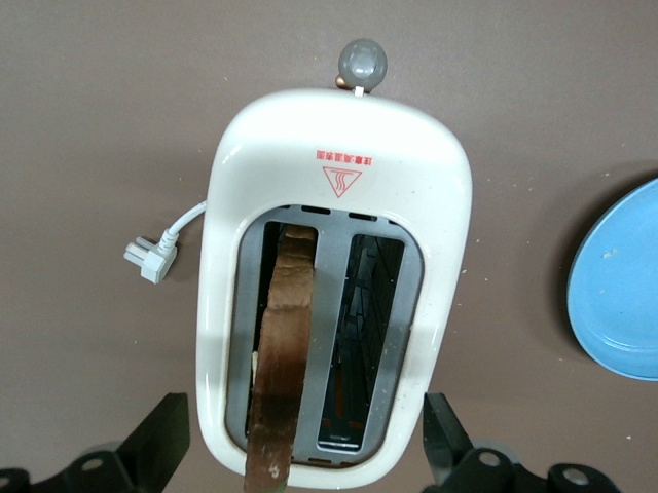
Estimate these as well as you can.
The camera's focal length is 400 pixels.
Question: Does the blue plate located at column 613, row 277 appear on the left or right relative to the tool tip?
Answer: The blue plate? right.

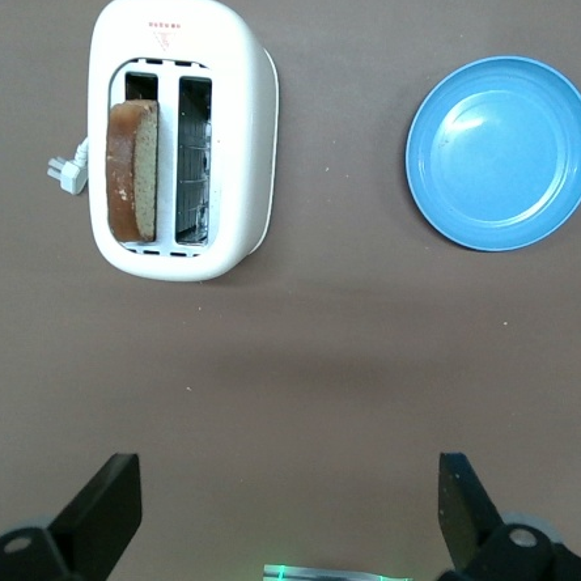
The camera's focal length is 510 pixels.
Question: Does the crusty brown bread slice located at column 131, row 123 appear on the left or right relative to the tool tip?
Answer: The crusty brown bread slice? left.

